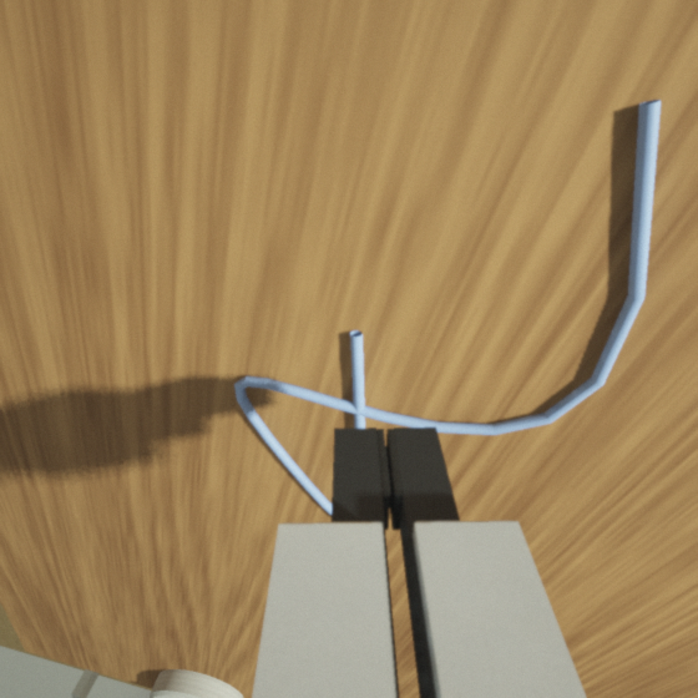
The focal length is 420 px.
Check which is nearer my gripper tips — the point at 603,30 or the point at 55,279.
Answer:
The point at 603,30.
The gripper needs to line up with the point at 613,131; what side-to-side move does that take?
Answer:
Right: 60mm.
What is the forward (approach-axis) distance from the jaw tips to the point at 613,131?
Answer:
34mm.
